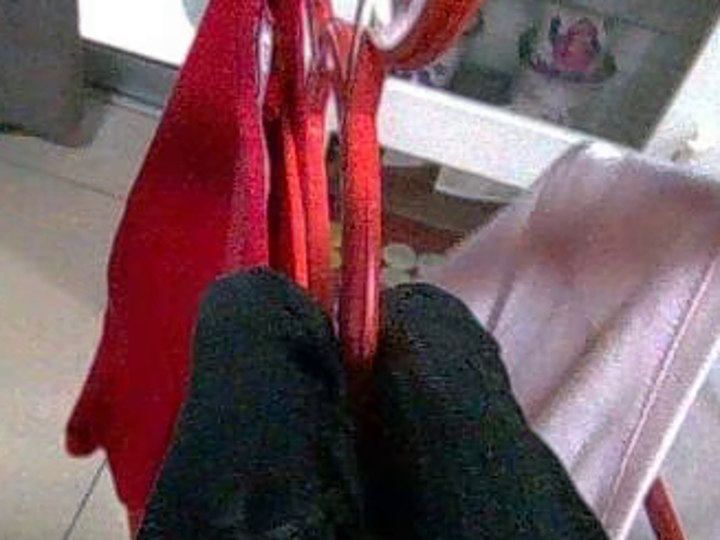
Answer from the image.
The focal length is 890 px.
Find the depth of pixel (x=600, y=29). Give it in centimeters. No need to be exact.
70 cm
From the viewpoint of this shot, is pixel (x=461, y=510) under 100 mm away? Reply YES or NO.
YES
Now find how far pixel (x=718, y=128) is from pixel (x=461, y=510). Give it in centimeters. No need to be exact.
69 cm
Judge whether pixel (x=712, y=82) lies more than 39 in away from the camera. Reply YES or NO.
NO
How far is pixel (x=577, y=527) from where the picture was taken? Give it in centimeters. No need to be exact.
7 cm
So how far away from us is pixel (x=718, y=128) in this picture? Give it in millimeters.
689 mm
